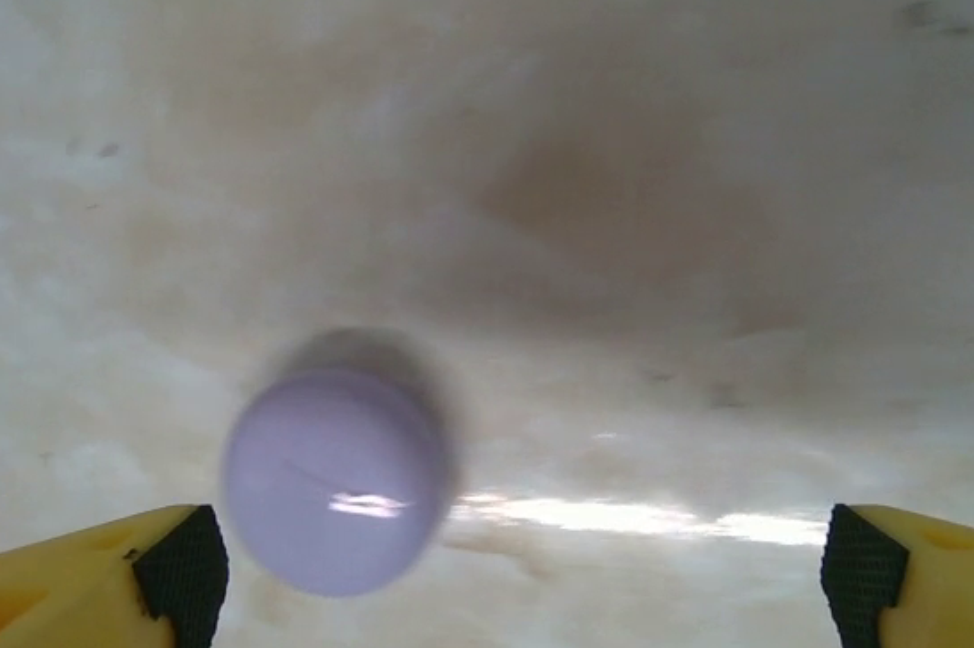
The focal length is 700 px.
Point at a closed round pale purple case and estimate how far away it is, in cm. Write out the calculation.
Pixel: (337, 481)
Endpoints: (237, 420), (431, 536)
Span in pixels = sqrt((431 - 237)^2 + (536 - 420)^2) = 226 px
Physical span ≈ 4.9 cm
Depth = focal length * physical span / span in pixels = 700 * 4.9 / 226 = 15.2 cm
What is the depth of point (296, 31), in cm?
15.3
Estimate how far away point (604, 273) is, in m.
0.145
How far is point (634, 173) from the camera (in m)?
0.142
